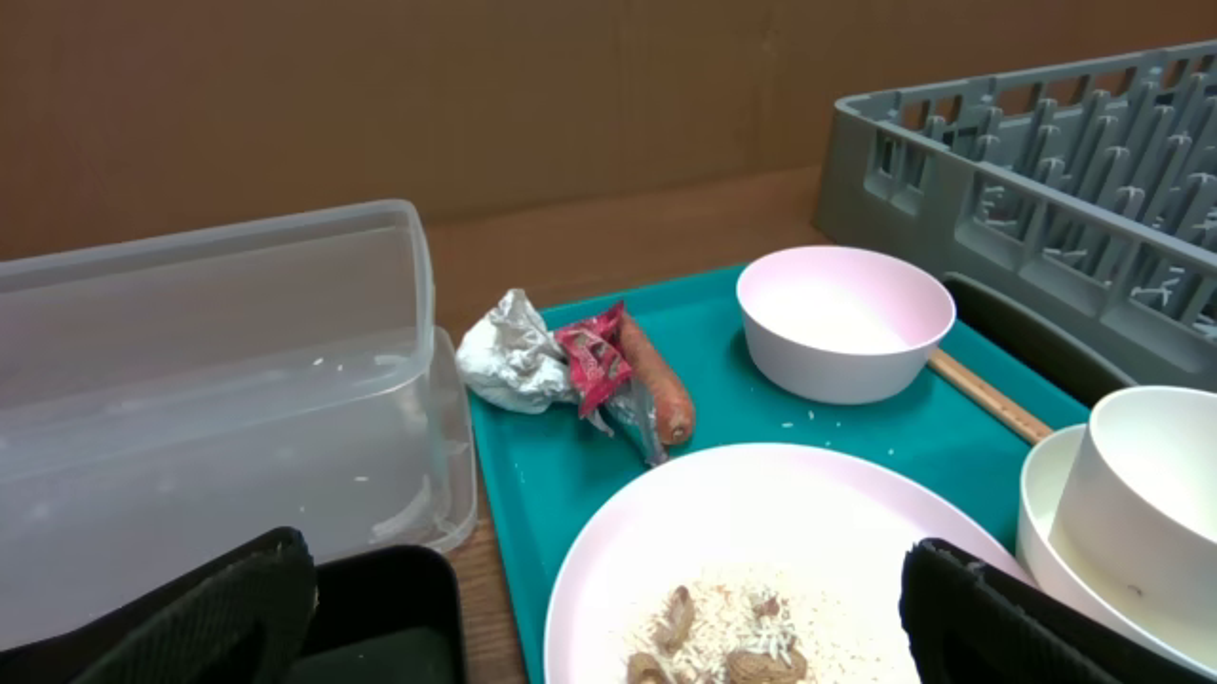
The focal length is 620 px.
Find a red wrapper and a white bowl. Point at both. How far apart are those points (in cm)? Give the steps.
Red wrapper: at (601, 369), depth ≈ 30.6 cm
White bowl: at (847, 310), depth ≈ 39.1 cm
Difference across the image ≈ 15.8 cm
Depth difference = 39.1 − 30.6 = 8.5 cm
Straight-line distance = √(difference across the image² + depth difference²) = √(15.8² + 8.5²) = 17.9 cm
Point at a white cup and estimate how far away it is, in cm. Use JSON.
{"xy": [1134, 529], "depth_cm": 20.6}
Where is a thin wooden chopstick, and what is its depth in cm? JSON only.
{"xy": [982, 392], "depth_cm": 34.3}
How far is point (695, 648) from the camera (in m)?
0.222
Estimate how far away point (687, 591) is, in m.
0.242
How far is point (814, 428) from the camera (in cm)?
33.3
